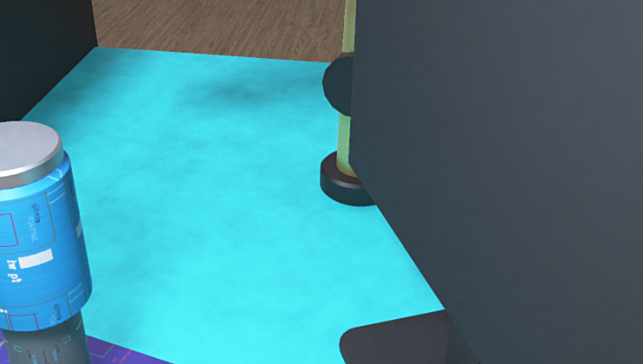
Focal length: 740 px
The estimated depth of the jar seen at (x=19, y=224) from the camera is 53.1 cm.
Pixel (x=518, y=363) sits 57.7 cm from the camera.
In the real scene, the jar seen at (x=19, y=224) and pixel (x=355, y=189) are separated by 52.6 cm, point to point.
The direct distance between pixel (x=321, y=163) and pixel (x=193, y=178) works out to 18.5 cm.
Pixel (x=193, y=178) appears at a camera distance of 105.4 cm.
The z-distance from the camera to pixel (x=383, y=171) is 80.4 cm.
